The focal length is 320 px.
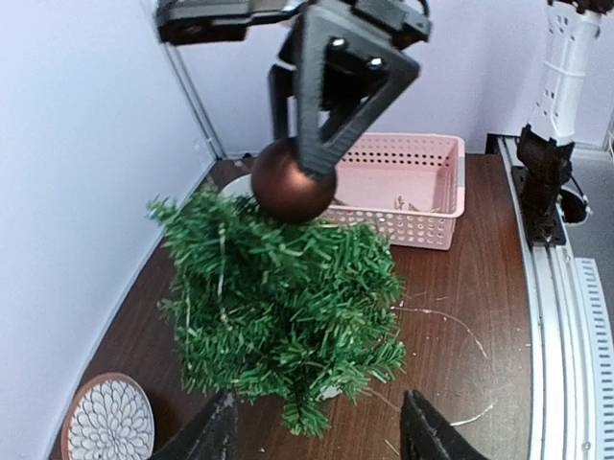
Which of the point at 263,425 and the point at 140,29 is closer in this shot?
the point at 263,425

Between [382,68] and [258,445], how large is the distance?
0.41 m

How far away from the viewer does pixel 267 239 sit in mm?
175

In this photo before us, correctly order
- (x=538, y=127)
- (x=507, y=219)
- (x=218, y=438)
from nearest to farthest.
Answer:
(x=218, y=438)
(x=538, y=127)
(x=507, y=219)

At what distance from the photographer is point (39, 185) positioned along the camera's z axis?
41.4 cm

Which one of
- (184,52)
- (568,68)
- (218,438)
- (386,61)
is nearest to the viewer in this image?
(218,438)

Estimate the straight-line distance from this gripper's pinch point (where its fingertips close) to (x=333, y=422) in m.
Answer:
0.30

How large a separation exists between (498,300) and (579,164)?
403 mm

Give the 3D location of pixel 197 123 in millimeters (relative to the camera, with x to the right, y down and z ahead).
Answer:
(-318, -314, 791)

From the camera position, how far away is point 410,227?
0.45 m

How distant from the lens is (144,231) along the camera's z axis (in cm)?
65.8

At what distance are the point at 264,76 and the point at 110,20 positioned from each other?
38.2cm

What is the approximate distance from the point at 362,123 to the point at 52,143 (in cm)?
57.7

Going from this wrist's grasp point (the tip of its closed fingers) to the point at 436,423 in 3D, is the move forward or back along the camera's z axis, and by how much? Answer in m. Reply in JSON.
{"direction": "back", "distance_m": 0.024}

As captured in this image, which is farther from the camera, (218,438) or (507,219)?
(507,219)

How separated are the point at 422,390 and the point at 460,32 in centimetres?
60.6

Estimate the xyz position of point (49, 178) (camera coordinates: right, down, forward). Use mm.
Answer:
(-471, -108, 432)

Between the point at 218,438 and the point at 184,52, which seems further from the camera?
the point at 184,52

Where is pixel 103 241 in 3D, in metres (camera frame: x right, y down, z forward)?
(-0.428, 0.002, 0.556)

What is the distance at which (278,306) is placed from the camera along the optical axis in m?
0.21

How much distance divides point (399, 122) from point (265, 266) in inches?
23.73

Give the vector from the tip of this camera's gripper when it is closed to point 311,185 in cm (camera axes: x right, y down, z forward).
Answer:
(-0.3, -8.0, 6.4)

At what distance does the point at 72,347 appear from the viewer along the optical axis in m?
0.47

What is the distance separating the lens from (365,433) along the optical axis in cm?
32.5

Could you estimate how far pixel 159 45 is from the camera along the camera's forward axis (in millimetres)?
624

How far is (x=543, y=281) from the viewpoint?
385 mm

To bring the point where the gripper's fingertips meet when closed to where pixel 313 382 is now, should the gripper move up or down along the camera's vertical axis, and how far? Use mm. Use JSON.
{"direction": "down", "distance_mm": 39}
